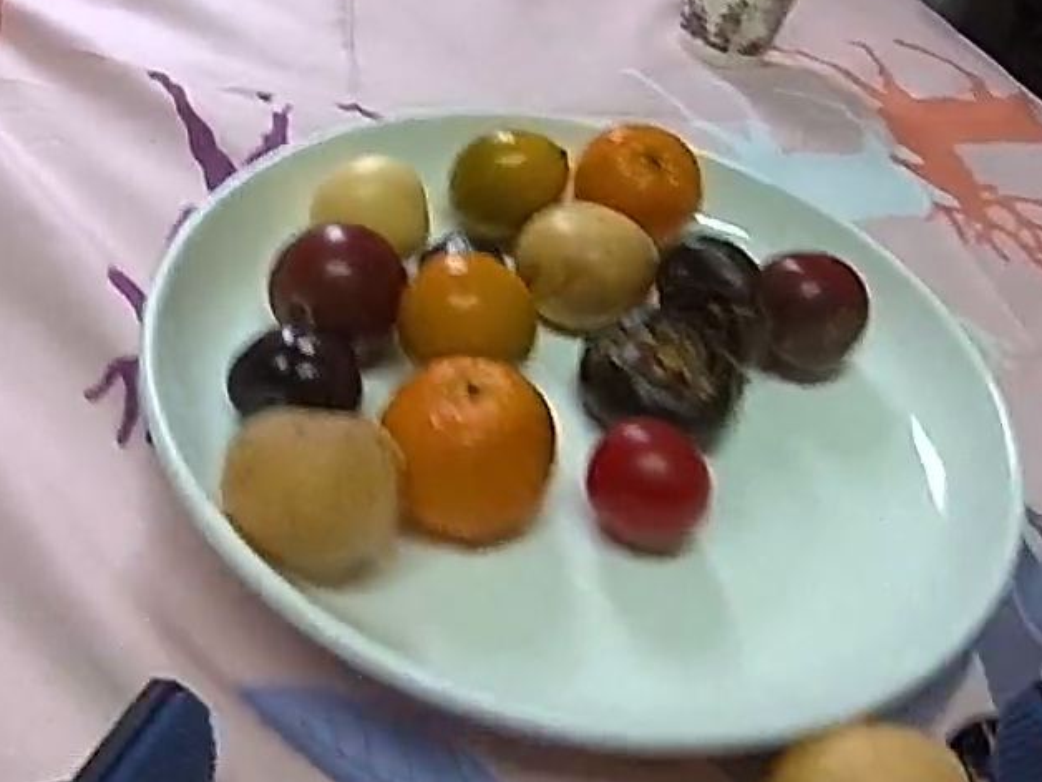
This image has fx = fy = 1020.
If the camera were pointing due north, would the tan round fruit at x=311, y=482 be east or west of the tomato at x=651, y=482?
west
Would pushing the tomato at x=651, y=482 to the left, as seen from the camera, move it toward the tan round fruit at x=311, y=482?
yes
